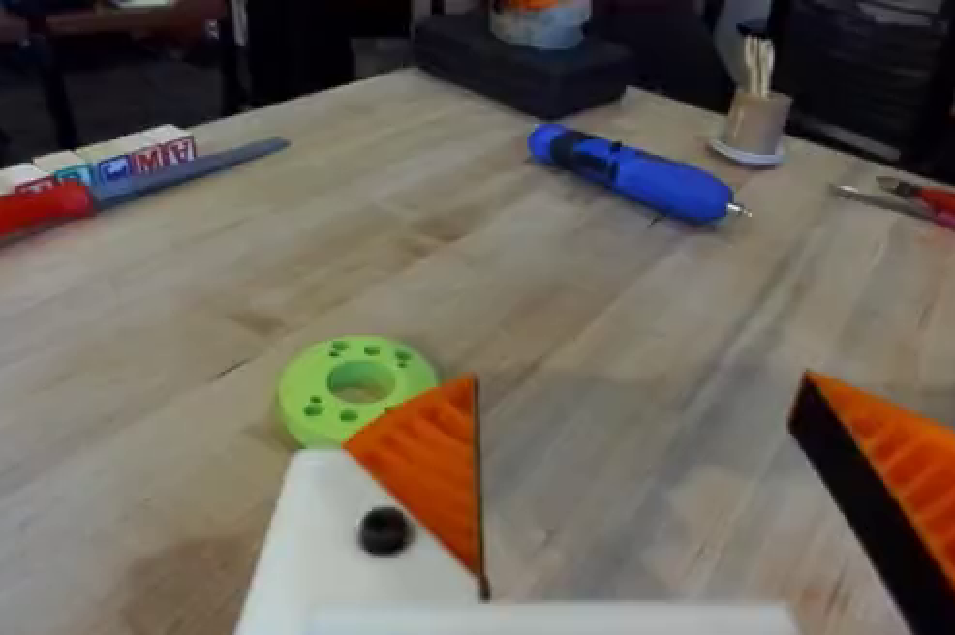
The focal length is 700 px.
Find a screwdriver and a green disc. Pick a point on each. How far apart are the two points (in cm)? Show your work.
Screwdriver: at (655, 181), depth ~ 63.3 cm
Green disc: at (353, 376), depth ~ 41.3 cm
Offset in the image plane ~ 28.8 cm
Depth offset = 63.3 - 41.3 = 22.0 cm
Straight-line distance = sqrt(offset in the image plane**2 + depth offset**2) = sqrt(28.8**2 + 22.0**2) = 36.2 cm
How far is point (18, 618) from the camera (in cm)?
28.8
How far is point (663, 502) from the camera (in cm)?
37.5
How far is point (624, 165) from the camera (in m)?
0.645
